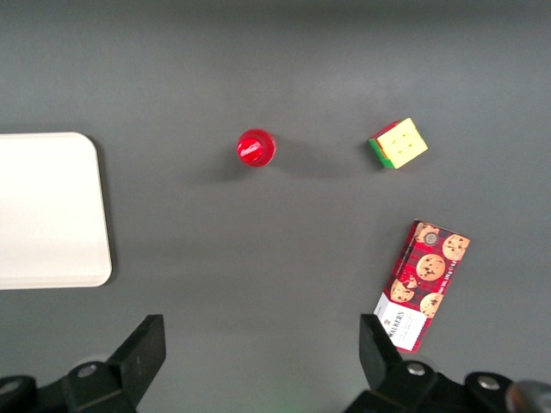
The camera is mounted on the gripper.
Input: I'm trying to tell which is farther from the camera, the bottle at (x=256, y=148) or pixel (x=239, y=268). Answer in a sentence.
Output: That's pixel (x=239, y=268).
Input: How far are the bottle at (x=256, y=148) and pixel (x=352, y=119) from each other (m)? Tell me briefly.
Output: 0.244 m or so.
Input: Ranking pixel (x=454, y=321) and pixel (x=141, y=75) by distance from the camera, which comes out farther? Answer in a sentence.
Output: I'd go with pixel (x=454, y=321).
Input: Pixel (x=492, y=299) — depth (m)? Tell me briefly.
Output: Around 0.611 m.
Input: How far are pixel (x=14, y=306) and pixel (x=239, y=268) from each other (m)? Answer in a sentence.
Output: That's roughly 0.423 m.
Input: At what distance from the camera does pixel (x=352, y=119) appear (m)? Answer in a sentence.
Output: It's about 0.550 m away.
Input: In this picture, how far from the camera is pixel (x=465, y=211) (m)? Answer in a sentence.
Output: It's 0.579 m away.
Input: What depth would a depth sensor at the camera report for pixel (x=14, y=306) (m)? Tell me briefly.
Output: 0.604 m or so.
